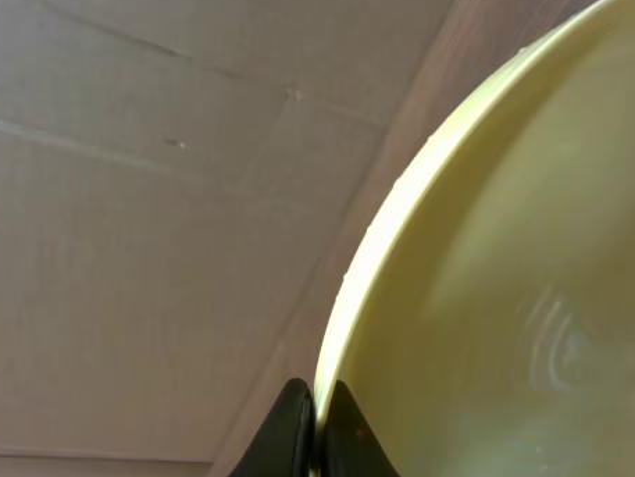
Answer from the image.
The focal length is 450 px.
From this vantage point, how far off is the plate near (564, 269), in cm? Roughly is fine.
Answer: 12 cm.
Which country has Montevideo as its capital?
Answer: Montevideo is the capital of Uruguay.
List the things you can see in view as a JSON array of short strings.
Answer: ["pale yellow-green plate or shallow bowl", "black gripper fingers", "flat brownish-grey surface with seams", "darker brown surface"]
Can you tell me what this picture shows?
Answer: It shows black gripper fingers on either side of the rim of a shiny pale yellow-green plate or shallow bowl, with brownish surfaces behind it.
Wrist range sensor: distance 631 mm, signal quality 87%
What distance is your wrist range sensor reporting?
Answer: The wrist range sensor reports a distance of 631 mm.
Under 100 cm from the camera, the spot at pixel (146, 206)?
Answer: Yes.
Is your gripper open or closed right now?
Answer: Closed, or nearly so
